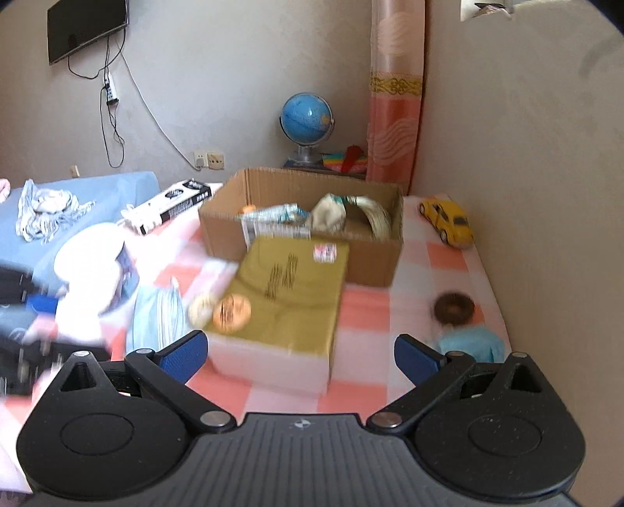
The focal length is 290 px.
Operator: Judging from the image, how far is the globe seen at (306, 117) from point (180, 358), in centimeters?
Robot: Roughly 104.7 cm.
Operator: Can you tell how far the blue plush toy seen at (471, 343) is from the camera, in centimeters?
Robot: Roughly 20.7 cm.
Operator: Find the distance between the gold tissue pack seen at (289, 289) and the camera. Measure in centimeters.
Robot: Roughly 22.8 cm.
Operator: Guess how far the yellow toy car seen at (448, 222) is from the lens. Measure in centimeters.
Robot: Roughly 37.1 cm.
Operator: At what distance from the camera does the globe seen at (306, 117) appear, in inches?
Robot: Roughly 38.2 in.
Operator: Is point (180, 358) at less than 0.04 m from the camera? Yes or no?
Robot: No.
